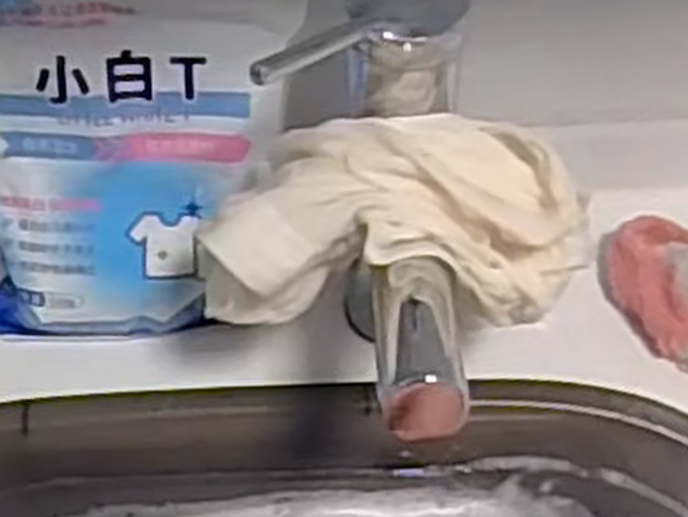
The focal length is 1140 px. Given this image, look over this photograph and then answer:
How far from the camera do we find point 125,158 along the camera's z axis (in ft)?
1.717

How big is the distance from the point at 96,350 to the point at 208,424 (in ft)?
0.218

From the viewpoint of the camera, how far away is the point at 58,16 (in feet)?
1.602

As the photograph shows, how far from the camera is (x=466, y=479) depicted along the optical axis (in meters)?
0.568

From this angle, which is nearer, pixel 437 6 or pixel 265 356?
pixel 437 6

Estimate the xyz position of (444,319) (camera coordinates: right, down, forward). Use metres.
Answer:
(0.035, 0.021, 0.407)

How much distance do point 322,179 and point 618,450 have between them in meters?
0.257

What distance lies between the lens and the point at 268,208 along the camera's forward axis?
0.422 meters

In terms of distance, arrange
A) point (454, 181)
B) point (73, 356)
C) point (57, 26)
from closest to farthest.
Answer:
point (454, 181) → point (57, 26) → point (73, 356)

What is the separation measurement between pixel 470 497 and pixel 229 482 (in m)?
0.120

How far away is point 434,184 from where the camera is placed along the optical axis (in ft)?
1.388

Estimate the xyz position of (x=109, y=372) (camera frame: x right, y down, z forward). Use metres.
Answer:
(-0.115, 0.056, 0.559)

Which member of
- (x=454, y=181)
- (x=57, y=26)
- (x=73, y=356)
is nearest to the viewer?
(x=454, y=181)

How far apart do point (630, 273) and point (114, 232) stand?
252 millimetres

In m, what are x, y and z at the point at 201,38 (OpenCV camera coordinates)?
(-0.064, -0.098, 0.506)

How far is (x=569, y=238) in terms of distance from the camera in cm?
44.2

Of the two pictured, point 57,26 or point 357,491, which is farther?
point 357,491

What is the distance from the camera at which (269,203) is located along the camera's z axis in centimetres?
42.3

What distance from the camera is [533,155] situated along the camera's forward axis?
1.427 ft

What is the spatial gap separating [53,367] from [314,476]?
0.141m

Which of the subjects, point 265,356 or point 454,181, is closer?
point 454,181

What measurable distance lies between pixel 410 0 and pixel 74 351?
0.822 ft

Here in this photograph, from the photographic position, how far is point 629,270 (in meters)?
0.572
